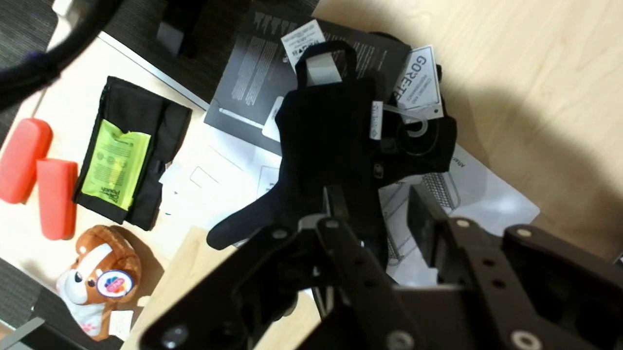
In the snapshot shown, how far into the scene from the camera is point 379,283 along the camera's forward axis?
9.0 cm

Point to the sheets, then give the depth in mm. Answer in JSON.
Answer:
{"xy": [477, 194], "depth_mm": 321}

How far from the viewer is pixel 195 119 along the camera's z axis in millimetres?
428

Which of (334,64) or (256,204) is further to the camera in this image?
(256,204)

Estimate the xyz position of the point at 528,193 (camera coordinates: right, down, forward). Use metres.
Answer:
(0.197, 0.016, 0.327)

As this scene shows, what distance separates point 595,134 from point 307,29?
0.868 feet

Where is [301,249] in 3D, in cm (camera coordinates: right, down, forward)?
(-0.4, 2.5, 12.1)

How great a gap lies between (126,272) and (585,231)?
18.60 inches

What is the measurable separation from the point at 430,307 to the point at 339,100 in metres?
0.207

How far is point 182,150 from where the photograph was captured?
435mm

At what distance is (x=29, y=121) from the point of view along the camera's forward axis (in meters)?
0.440

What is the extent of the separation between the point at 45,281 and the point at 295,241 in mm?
528

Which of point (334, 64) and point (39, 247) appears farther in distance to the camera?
point (39, 247)

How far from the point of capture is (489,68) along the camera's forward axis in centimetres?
31.2

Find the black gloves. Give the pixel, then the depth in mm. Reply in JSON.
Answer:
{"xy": [331, 121], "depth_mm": 280}

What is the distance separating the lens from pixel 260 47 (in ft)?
1.076

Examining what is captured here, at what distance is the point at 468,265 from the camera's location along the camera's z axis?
102 mm

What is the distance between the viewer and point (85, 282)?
40.6 cm

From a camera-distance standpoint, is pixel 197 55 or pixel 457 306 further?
pixel 197 55
